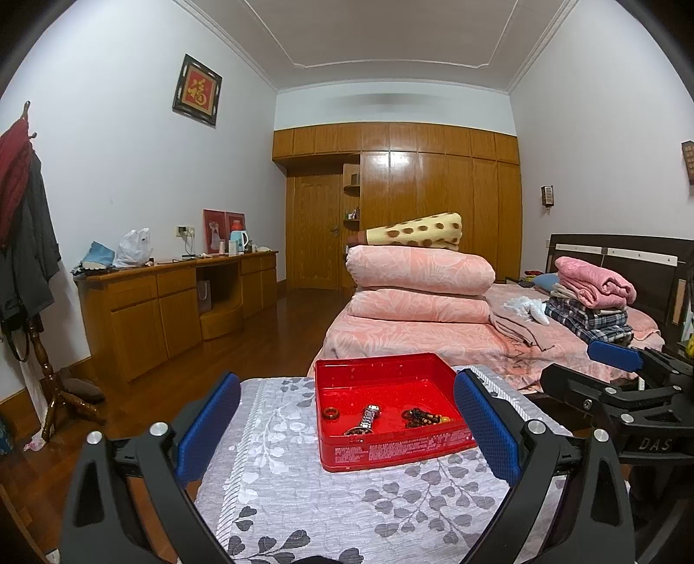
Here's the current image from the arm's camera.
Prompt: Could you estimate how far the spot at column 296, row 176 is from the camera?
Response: ~3.986 meters

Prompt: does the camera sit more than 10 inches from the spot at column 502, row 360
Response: Yes

